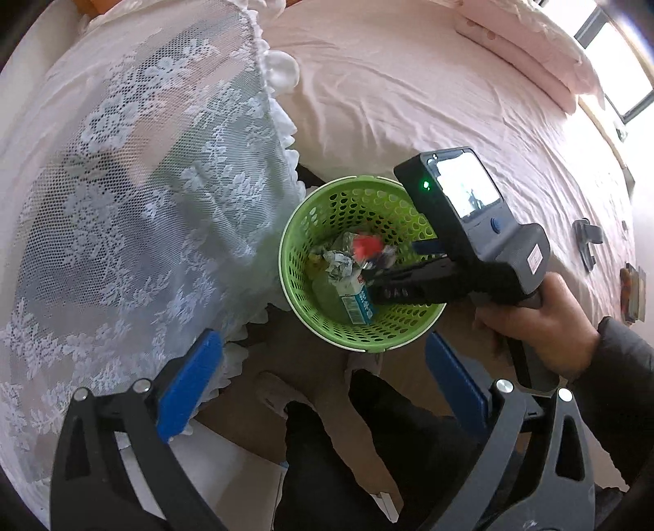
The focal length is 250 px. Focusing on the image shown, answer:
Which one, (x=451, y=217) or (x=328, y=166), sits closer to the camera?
(x=451, y=217)

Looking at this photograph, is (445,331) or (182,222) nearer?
(182,222)

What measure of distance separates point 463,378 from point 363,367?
811 millimetres

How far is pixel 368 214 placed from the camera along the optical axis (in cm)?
48.0

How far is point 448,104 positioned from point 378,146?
25.5 cm

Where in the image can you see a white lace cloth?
(144, 203)

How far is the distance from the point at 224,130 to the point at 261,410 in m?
0.895

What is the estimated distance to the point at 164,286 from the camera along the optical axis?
0.231 m

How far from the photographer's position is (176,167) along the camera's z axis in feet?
0.541

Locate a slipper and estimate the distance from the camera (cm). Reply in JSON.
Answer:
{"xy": [274, 392], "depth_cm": 77.8}

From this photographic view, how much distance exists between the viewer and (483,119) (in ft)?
1.492

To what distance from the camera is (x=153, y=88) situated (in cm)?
10.5

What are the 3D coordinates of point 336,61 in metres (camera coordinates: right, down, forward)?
(0.034, -0.489, 0.460)

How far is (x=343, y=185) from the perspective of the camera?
37.6 cm

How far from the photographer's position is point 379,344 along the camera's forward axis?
333mm

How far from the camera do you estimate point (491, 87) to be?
1.615ft

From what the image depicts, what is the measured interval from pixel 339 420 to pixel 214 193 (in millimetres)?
864

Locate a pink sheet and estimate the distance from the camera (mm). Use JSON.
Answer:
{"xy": [449, 103], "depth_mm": 456}

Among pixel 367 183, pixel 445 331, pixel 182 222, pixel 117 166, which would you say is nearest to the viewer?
pixel 117 166

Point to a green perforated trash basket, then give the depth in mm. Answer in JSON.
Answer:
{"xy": [294, 228], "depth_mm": 364}

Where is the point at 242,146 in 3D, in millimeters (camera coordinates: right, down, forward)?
(-82, -122, 228)
